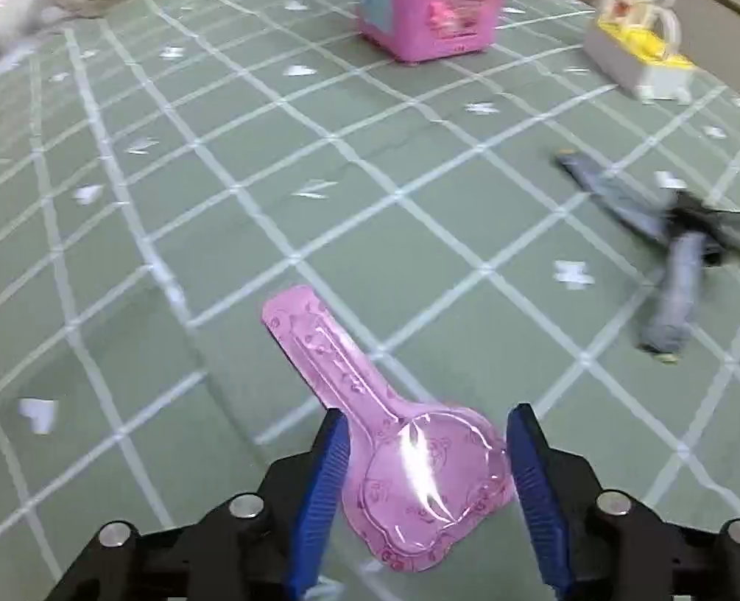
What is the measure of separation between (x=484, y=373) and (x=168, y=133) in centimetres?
18.9

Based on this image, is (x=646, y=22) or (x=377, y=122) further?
(x=646, y=22)

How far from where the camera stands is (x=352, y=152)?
0.19 m

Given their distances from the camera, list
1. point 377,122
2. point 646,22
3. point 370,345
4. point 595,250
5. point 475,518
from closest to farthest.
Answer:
point 475,518 < point 370,345 < point 595,250 < point 377,122 < point 646,22

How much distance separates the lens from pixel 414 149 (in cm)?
19.3

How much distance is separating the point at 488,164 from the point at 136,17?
0.35m

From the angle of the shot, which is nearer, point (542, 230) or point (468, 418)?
point (468, 418)

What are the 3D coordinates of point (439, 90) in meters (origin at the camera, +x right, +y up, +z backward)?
(0.034, 0.112, -0.221)

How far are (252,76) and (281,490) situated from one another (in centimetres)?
22.5

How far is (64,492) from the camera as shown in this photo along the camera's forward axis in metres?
0.11

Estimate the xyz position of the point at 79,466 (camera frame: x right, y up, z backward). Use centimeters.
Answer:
(-9.7, -5.2, -11.8)

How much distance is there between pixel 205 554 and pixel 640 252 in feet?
0.60

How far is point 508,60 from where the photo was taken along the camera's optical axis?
9.64 inches

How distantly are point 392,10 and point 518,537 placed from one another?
250mm

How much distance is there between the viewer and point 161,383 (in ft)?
0.44

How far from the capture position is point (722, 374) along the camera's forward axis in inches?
5.21

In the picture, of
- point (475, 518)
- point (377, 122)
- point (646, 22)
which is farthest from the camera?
point (646, 22)

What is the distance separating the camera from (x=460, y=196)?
17.8 centimetres

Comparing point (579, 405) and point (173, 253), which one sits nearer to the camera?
point (579, 405)

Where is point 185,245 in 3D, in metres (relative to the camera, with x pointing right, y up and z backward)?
(-0.072, 0.021, -0.164)

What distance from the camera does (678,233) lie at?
0.495 feet

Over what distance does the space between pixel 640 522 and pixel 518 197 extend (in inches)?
5.68

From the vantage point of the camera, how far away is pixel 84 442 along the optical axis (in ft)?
0.40
